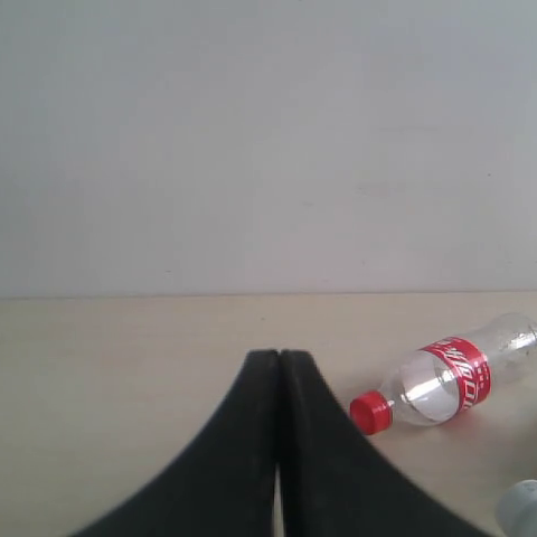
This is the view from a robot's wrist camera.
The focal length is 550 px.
**Looking at the image, is the white bottle near (530,511) situated on the gripper's left or right?**
right

**How much further along its pointing direction must the tool tip go to reach the level of the white bottle near (530,511) (centimeters)? No need to be exact.**
15

**Up or down from the gripper's aim in the wrist cam: how far to the white bottle near (530,511) (centimeters)? No need to be exact.**
19 down

